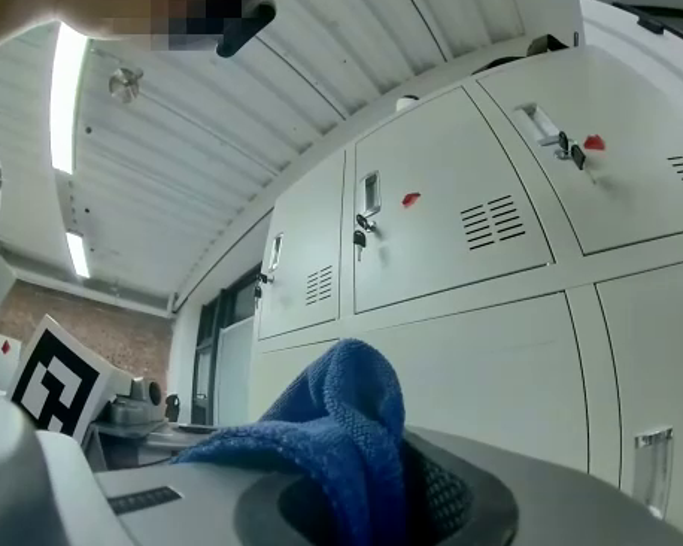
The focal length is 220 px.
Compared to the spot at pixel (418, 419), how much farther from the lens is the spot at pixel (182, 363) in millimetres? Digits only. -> 2971
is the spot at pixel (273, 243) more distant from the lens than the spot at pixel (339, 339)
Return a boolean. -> true
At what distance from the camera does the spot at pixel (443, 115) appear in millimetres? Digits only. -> 369
